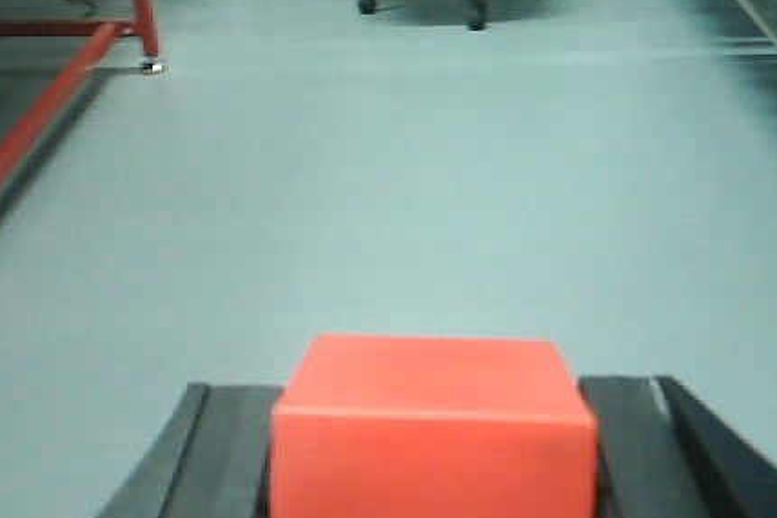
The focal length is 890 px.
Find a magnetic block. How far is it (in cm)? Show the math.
Pixel: (432, 460)
Endpoints: (271, 498), (592, 498)
Span in the image = 592 - 271 = 321 px
True span: about 3.4 cm
Distance = focal length * true span / span in the image = 890 * 3.4 / 321 = 9.4 cm
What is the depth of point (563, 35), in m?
2.696
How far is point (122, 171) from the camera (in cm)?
209.9
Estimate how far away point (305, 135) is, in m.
2.221
